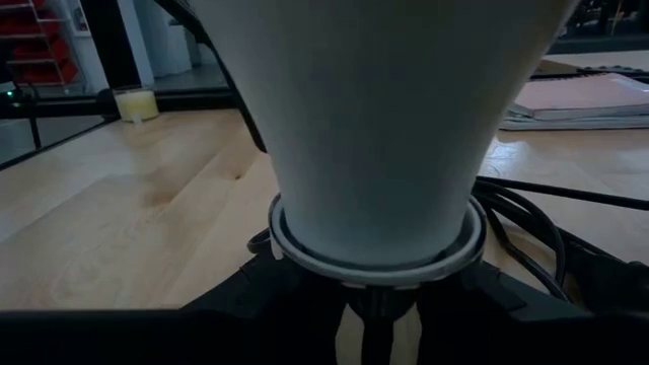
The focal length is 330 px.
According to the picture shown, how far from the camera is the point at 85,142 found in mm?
408

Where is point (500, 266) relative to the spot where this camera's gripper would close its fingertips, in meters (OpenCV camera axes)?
(0.076, 0.022, 0.051)

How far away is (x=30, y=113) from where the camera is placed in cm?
57.2

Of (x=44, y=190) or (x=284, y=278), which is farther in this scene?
(x=44, y=190)

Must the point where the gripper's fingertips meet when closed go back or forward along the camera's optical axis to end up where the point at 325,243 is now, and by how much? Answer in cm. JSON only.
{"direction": "back", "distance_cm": 3.7}

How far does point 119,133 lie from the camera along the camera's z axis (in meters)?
0.441

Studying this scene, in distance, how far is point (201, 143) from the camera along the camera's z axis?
376 mm

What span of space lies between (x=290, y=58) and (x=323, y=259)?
44mm

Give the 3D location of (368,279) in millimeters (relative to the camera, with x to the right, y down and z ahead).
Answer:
(9, 20, 69)

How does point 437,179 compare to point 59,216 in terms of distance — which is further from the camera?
point 59,216

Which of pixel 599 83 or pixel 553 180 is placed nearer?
pixel 553 180

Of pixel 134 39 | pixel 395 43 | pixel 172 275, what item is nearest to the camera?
pixel 395 43

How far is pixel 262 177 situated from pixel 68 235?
137 mm

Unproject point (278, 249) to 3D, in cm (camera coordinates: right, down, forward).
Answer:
(-1.2, 1.7, 8.2)

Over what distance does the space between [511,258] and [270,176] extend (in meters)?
0.187

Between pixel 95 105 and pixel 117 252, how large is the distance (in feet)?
1.498

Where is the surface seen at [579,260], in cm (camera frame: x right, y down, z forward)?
(11.6, 3.5, 14.7)

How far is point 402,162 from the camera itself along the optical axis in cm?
5.6

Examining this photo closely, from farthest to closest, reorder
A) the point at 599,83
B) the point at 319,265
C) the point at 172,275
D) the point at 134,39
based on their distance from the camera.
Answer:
the point at 134,39, the point at 599,83, the point at 172,275, the point at 319,265

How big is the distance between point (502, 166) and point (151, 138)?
0.388m

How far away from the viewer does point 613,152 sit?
0.271 m

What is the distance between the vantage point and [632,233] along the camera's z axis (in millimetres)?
176

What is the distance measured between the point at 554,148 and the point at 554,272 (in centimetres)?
17.9

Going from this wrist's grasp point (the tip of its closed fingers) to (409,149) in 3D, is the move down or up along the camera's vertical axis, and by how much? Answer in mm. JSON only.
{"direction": "up", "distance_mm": 24}

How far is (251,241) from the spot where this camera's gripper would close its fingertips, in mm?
89

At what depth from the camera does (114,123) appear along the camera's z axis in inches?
19.43

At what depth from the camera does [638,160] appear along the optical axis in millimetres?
255
